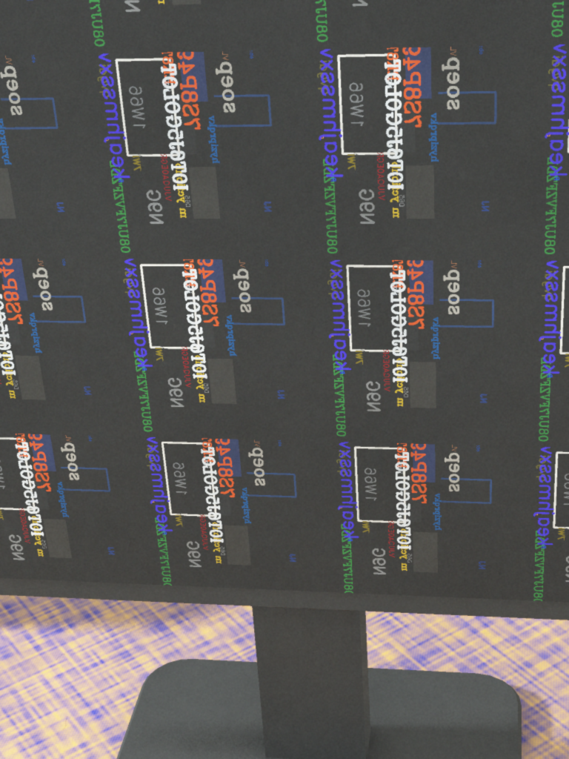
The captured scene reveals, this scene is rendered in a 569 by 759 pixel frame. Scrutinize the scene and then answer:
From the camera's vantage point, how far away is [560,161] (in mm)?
559

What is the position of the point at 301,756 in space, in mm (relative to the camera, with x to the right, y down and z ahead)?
(9, 204, 750)

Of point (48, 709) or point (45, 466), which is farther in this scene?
point (48, 709)

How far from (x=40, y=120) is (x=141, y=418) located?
0.15m

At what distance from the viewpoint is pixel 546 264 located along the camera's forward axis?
58.1cm

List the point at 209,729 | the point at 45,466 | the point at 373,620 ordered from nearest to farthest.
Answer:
the point at 45,466 → the point at 209,729 → the point at 373,620

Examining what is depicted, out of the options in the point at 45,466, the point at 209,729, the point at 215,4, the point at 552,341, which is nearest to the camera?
the point at 215,4

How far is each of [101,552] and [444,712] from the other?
0.736 feet

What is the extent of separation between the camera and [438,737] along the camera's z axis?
0.76 meters

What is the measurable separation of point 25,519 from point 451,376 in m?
0.23

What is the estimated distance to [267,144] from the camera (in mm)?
574

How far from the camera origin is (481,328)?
1.969 feet

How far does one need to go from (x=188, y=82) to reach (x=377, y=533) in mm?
231

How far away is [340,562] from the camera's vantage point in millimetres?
672

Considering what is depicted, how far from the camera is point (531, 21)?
1.752 ft

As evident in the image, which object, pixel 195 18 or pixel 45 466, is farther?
pixel 45 466

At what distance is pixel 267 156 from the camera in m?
0.58

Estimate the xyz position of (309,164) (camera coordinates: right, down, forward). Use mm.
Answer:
(10, -89, 575)

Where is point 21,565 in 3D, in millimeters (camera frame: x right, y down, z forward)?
(-133, 94, 702)

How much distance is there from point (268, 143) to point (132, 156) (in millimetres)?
59

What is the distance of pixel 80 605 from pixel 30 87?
1.379 feet

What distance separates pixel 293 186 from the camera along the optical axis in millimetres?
581
